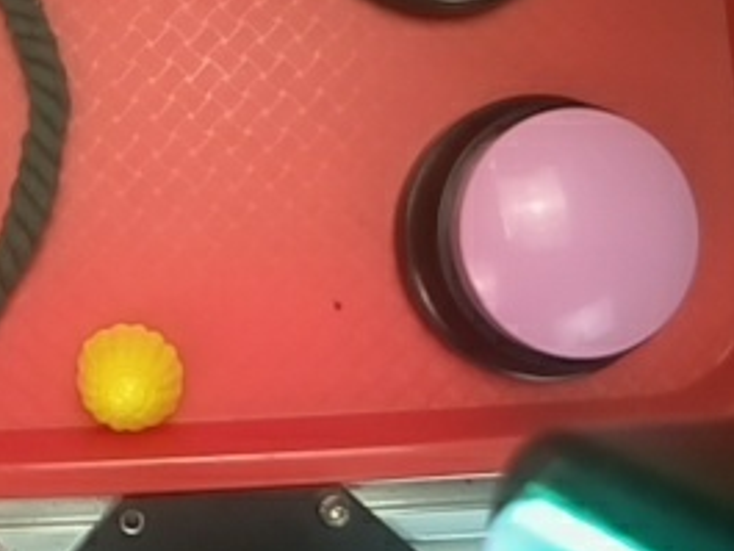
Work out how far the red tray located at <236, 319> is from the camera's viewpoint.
28.5 cm
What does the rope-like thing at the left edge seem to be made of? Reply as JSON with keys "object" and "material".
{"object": "rope", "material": "twisted or braided fiber"}
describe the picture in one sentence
A red tray holds a pink dome button on a black base, a small ridged yellow object and a dark rope, with part of another black round item at the top and a blurry dark green object at the bottom right.
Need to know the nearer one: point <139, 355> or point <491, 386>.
point <139, 355>
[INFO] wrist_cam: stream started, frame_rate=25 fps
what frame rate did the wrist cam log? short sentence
The wrist cam logged a frame rate of 25 fps.
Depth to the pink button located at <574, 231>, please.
26.9 cm
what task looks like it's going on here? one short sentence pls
It's not certain, but the robot may be about to press a button or pick something up.
